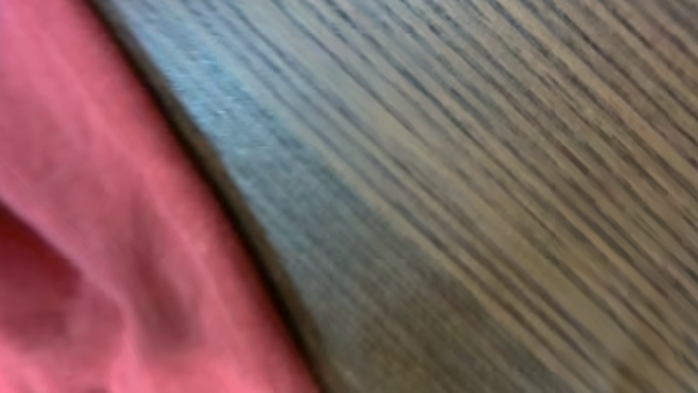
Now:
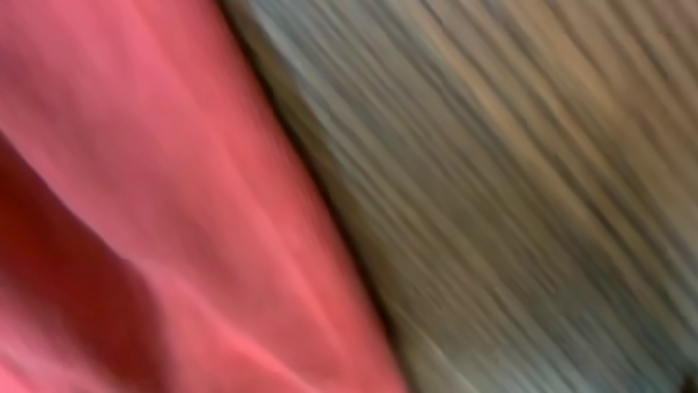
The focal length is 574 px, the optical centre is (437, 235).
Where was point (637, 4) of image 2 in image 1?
[424, 73]
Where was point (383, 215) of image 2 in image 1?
[285, 258]
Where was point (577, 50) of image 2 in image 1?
[390, 113]
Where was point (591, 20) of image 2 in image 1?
[394, 89]
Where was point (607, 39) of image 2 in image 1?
[409, 102]
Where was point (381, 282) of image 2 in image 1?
[295, 313]
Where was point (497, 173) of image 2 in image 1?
[357, 216]
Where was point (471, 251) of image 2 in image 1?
[353, 281]
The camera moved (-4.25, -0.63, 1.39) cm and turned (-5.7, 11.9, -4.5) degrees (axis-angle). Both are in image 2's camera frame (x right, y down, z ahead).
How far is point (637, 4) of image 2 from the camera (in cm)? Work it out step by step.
Same point in image 1: (424, 73)
Lens distortion: small
Without the rotation = (424, 73) rotated by (5.7, -11.9, 4.5) degrees = (316, -1)
Shift in x = 316 − 637 = -321 px
Pixels from centre = 316 − 437 = -121 px
Depth = (focal length × move right − pixels from centre × move ahead) ÷ shift = (574 × (-4.25) − (-121) × 1.39) ÷ (-321) = (-2439.5 − (-168.19)) ÷ (-321) = -2271.31 ÷ (-321) = 7.1 cm
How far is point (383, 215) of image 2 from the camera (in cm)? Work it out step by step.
Same point in image 1: (285, 258)
Lens distortion: small
Without the rotation = (285, 258) rotated by (5.7, -11.9, 4.5) degrees = (148, 182)
Shift in x = 148 − 383 = -235 px
Pixels from centre = 148 − 437 = -289 px
Depth = (focal length × move right − pixels from centre × move ahead) ÷ shift = (574 × (-4.25) − (-289) × 1.39) ÷ (-235) = (-2439.5 − (-401.71)) ÷ (-235) = -2037.79 ÷ (-235) = 8.7 cm
